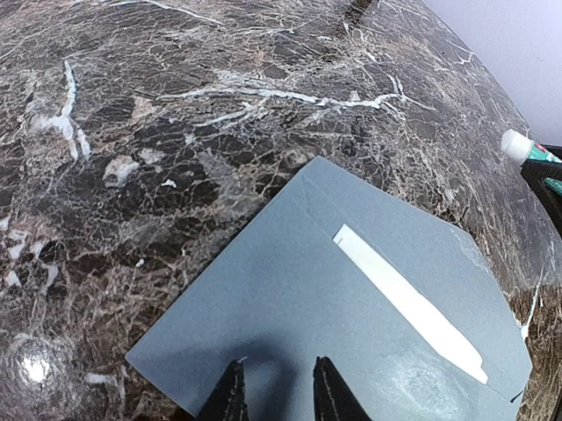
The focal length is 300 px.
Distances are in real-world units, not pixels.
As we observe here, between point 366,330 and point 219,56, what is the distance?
16.8 cm

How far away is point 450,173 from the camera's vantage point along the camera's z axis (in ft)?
0.658

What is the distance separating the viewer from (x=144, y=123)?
12.7 centimetres

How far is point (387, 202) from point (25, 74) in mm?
213

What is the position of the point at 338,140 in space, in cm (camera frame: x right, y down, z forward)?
(3.7, -4.1, 16.6)

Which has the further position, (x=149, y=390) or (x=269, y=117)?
(x=269, y=117)

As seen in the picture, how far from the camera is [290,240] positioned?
0.419ft

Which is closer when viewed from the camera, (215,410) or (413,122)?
(215,410)

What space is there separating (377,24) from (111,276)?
1.115ft

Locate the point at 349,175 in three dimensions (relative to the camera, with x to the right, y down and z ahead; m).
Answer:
(0.041, -0.019, 0.157)

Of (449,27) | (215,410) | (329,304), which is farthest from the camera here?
(449,27)

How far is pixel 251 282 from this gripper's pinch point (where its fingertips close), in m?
0.036

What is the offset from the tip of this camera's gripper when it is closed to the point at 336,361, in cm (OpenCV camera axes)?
(2.3, 0.7, 1.8)

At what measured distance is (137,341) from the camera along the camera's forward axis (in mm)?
91

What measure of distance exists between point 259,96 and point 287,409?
0.152 metres

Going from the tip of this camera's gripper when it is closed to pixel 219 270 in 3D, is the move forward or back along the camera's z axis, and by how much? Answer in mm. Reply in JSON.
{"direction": "forward", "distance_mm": 20}

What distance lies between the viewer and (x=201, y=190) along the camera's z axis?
0.124 meters

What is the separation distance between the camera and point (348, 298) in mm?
125

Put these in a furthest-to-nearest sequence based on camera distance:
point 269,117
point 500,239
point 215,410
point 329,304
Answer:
point 500,239, point 269,117, point 329,304, point 215,410

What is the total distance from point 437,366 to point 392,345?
0.035 meters

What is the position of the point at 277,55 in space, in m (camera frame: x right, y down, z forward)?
(0.002, -0.104, 0.182)

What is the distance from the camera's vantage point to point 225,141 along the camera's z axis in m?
0.139

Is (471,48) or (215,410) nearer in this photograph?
(215,410)

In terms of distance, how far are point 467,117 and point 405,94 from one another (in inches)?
3.98

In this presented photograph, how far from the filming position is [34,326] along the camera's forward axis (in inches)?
3.08

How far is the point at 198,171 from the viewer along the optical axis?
127mm

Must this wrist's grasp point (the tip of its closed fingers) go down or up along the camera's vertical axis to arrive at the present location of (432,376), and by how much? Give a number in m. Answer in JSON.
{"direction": "down", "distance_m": 0.029}
